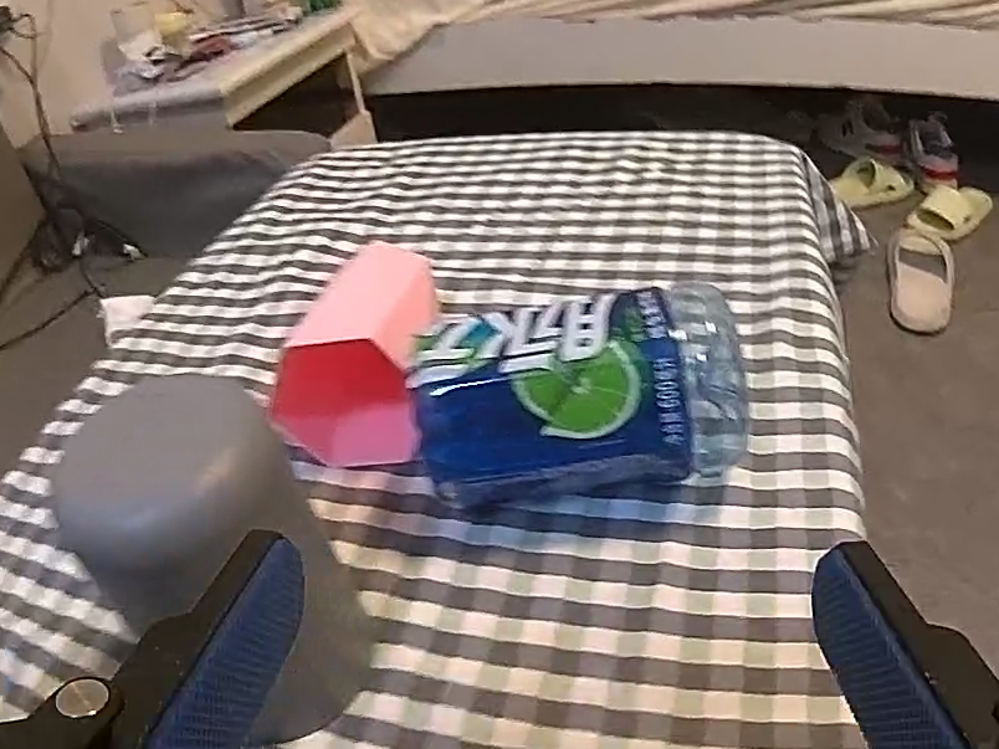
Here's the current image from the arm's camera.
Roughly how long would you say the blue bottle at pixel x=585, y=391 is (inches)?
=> 4.2
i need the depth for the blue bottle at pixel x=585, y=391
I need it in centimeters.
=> 24.5
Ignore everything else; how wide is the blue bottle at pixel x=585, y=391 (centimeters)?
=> 6.7
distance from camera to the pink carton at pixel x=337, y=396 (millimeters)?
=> 289
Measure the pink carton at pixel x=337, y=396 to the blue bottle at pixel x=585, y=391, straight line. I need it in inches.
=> 4.1
